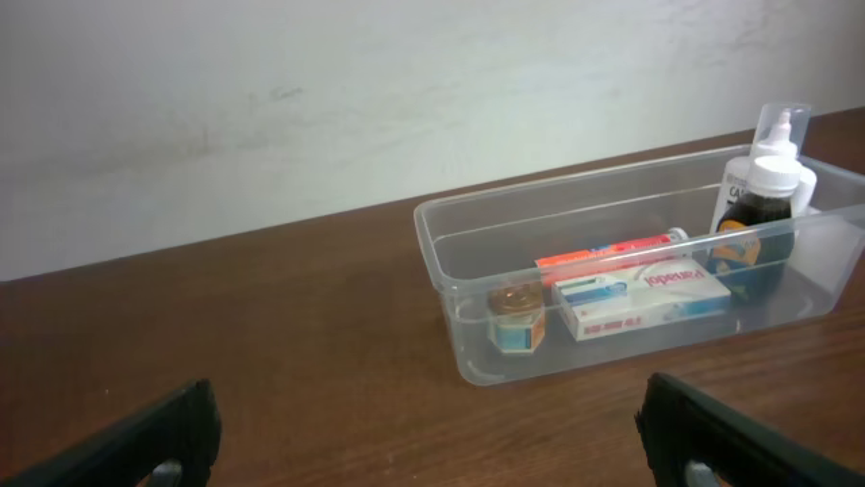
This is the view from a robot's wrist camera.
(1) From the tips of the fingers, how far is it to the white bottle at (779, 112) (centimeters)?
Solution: The distance from the fingertips to the white bottle at (779, 112) is 38.4 centimeters.
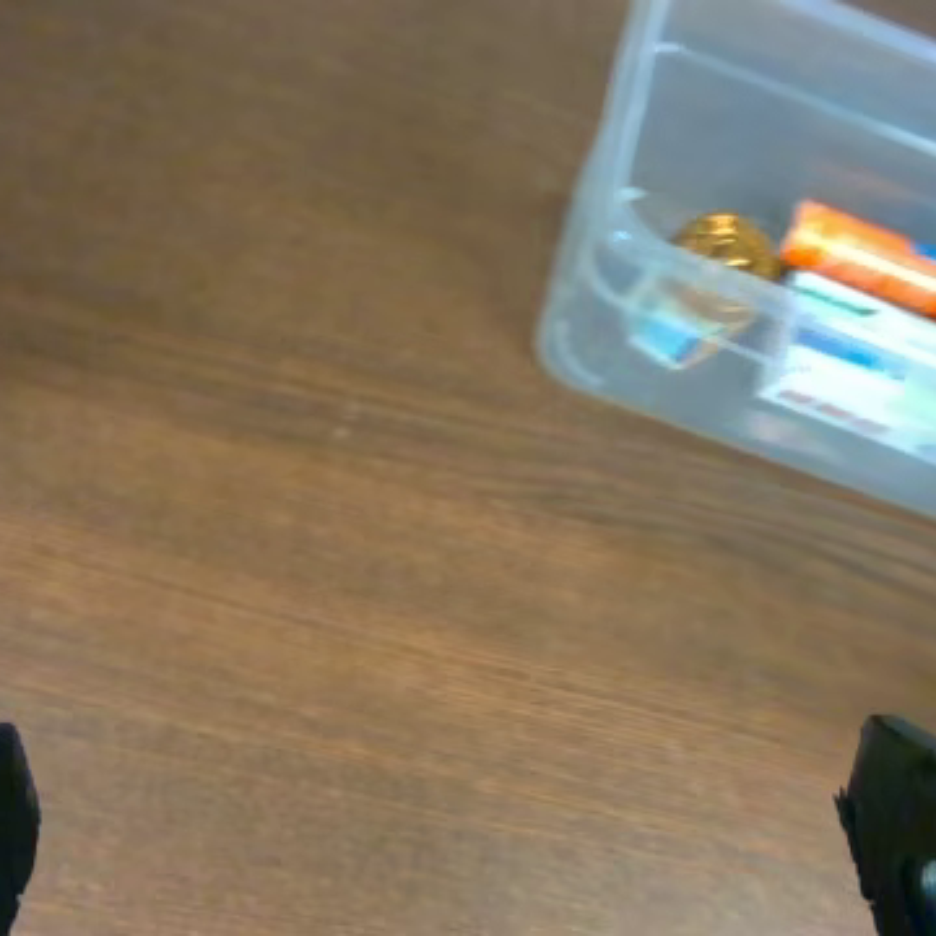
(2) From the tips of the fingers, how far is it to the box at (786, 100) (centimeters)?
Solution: The distance from the fingertips to the box at (786, 100) is 31.5 centimeters.
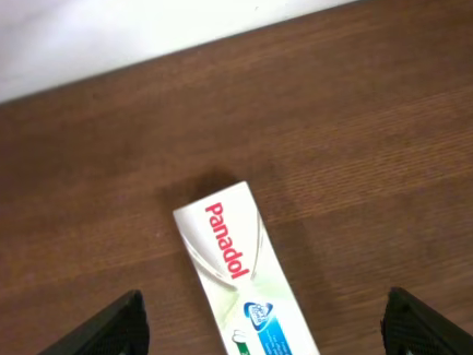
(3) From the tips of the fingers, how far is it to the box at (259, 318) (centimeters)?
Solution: The distance from the fingertips to the box at (259, 318) is 12.7 centimeters.
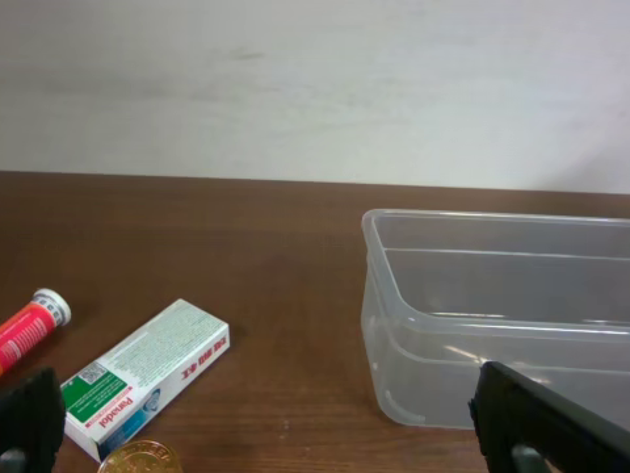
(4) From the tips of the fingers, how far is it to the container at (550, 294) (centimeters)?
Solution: The distance from the fingertips to the container at (550, 294) is 36.2 centimeters.
